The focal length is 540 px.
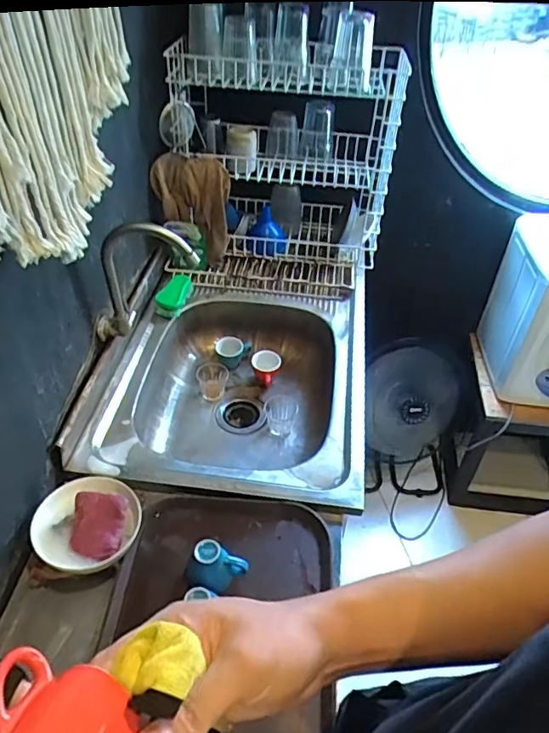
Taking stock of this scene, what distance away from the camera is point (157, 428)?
1082 mm

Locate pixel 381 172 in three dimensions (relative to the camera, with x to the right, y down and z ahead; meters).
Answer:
(0.231, -0.421, 1.174)

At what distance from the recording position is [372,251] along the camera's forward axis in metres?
1.276

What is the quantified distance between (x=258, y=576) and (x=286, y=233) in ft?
2.962

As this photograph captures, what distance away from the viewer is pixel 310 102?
1.194 meters

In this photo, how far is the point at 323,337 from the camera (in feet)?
4.024

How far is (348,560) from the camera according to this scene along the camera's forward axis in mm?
1563

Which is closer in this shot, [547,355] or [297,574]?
[297,574]

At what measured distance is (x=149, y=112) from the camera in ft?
3.618

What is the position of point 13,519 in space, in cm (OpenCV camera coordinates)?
(-35.9, 20.9, 74.3)

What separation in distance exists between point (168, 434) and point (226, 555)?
395 millimetres

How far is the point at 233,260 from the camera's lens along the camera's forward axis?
130.8 centimetres

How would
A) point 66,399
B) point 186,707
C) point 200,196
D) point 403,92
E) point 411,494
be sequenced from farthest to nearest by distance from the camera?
point 411,494 → point 200,196 → point 403,92 → point 66,399 → point 186,707

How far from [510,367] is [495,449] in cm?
40.5

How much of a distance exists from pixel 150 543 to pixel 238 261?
0.729 metres

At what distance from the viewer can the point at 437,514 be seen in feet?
5.408

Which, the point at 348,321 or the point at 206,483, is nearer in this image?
the point at 206,483

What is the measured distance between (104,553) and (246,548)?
20.0 cm

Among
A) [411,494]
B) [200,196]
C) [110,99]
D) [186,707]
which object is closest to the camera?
[186,707]

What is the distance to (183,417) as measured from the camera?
1.121m

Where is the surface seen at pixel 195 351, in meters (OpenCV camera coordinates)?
(-0.182, -0.035, 1.256)

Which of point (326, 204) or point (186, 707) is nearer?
point (186, 707)

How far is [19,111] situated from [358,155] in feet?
3.232
